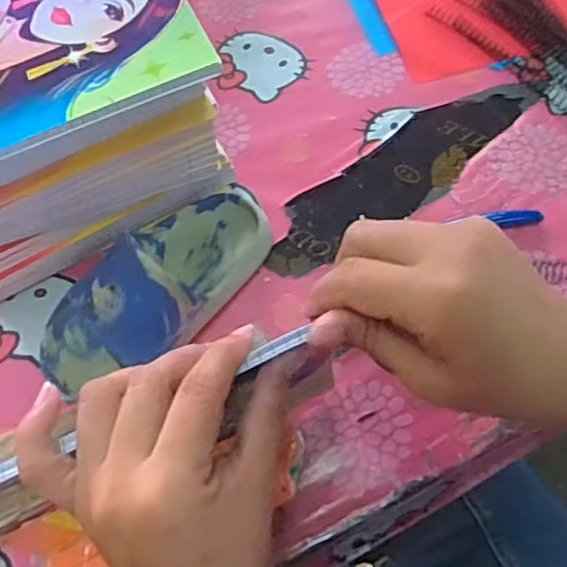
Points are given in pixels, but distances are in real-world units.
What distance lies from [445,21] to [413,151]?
0.14 meters

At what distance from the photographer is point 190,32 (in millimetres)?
337

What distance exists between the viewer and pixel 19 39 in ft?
1.14

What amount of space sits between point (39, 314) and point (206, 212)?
0.14 meters

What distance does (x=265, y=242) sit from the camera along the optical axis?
47.4 cm

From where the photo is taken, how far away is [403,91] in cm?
53.2

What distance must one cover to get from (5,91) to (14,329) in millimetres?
199

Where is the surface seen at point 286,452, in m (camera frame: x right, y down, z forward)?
(0.002, 0.097, 0.413)

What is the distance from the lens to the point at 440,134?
51.2 centimetres

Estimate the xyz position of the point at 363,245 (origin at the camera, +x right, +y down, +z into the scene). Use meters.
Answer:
(0.033, -0.017, 0.273)

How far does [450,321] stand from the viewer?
248 mm

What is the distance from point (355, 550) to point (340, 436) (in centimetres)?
8.5

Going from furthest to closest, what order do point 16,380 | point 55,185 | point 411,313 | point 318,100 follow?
1. point 318,100
2. point 16,380
3. point 55,185
4. point 411,313

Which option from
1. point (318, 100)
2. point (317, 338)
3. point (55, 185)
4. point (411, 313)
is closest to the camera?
point (411, 313)

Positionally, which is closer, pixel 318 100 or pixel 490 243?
pixel 490 243

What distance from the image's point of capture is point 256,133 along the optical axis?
526 millimetres

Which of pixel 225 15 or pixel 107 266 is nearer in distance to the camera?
pixel 107 266

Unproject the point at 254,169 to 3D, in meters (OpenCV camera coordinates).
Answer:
(-0.023, -0.091, 0.511)

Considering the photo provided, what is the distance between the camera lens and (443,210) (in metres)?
0.48

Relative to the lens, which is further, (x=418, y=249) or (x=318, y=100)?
(x=318, y=100)

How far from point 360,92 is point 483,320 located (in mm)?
338

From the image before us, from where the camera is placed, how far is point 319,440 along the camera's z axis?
1.410 ft

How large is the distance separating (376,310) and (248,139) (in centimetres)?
29.9
